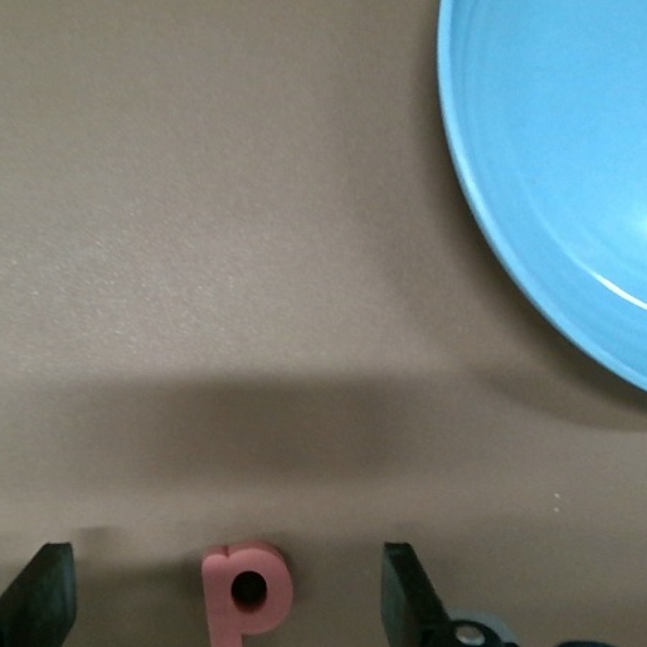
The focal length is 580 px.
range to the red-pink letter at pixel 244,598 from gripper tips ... 1.3 cm
